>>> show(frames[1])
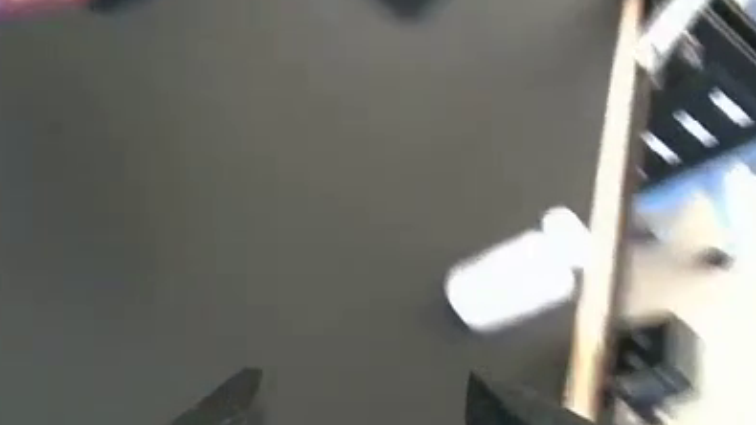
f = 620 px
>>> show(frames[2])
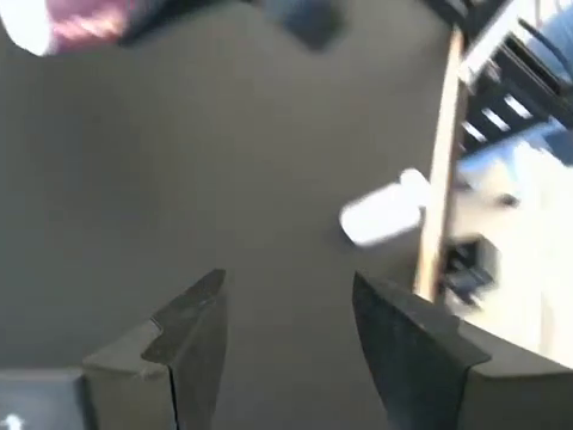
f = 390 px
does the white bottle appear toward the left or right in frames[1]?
Right.
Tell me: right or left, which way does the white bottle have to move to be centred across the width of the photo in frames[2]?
Left.
